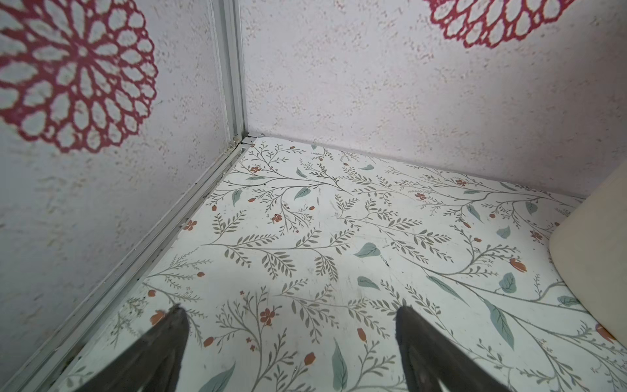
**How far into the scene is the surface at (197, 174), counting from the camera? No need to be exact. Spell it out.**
forty centimetres

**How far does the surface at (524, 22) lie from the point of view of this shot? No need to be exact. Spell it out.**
thirty centimetres

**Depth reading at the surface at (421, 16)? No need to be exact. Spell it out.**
thirty-two centimetres

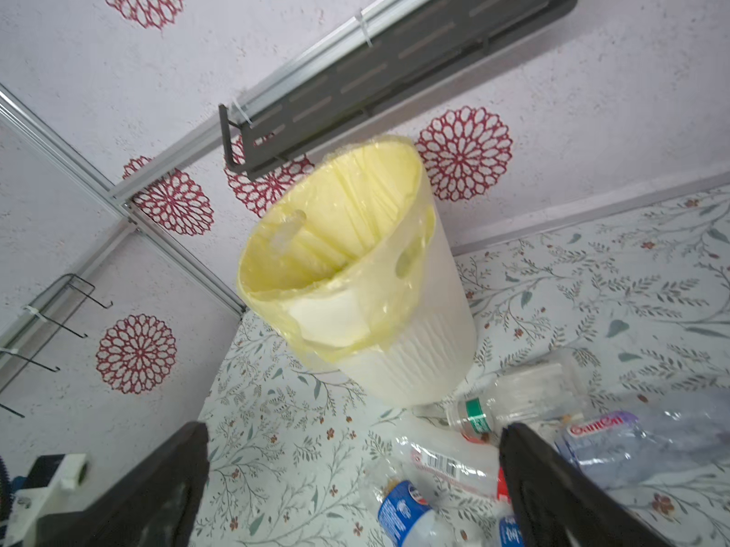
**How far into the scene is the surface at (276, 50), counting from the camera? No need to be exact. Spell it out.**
forty-six centimetres

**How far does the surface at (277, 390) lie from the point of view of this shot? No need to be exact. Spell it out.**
sixty-five centimetres

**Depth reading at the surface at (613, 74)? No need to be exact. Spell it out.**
forty-three centimetres

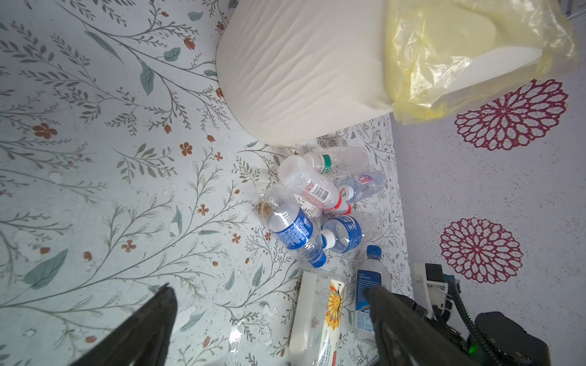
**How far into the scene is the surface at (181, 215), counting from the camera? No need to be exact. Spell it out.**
twenty-six centimetres

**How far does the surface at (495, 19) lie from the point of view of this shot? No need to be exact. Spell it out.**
thirteen centimetres

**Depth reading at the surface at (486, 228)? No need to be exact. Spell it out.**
fifty-eight centimetres

